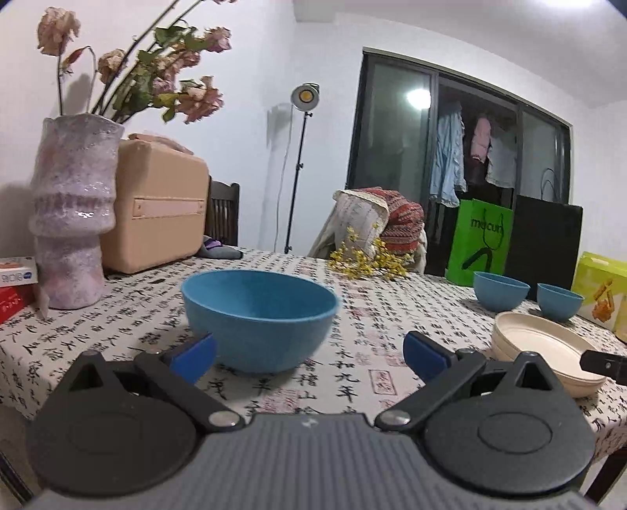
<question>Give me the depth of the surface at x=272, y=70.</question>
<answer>167.5 cm from the camera.</answer>
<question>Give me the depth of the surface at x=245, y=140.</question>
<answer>150.9 cm from the camera.</answer>
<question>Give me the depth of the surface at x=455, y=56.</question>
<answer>198.0 cm from the camera.</answer>
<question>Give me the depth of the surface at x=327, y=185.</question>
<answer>216.5 cm from the camera.</answer>
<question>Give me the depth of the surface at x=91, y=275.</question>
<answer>31.3 cm from the camera.</answer>
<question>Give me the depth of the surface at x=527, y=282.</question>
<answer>77.6 cm from the camera.</answer>
